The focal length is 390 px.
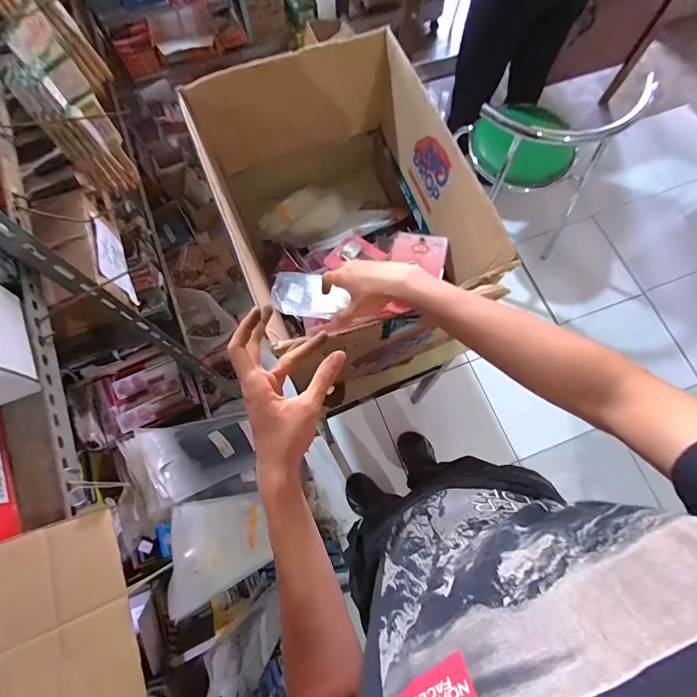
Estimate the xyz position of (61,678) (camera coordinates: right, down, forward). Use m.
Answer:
(-0.249, 0.286, 0.338)

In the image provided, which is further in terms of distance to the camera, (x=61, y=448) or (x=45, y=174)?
(x=45, y=174)

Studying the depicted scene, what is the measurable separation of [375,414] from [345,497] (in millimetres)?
315

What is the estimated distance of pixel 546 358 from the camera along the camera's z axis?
14.37 inches

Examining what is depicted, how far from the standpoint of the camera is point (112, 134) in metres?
0.711

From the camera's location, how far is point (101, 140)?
709 millimetres

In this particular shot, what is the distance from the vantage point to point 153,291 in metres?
0.987

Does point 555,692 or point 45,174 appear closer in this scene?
point 555,692

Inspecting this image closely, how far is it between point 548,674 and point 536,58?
65.20 inches

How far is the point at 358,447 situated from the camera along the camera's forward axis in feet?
4.768

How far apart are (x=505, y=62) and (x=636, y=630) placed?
1.617 meters

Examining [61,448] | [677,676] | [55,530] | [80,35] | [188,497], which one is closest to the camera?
[677,676]

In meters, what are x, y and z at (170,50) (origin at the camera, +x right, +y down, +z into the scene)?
(-0.786, -1.320, 1.725)

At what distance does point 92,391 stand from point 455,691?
1.013 metres

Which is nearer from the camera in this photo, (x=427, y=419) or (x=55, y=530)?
(x=55, y=530)

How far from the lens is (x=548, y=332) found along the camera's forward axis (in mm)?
360

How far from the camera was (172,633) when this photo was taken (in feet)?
2.515

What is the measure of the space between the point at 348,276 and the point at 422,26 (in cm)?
241.2

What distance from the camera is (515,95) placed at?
141.5 cm

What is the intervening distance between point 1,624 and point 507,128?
1.359 meters

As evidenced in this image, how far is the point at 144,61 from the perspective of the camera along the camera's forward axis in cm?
176.9

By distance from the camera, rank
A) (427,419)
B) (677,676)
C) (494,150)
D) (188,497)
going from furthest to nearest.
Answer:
(427,419), (494,150), (188,497), (677,676)

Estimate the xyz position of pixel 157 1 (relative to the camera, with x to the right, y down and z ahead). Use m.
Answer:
(-0.810, -1.477, 1.658)
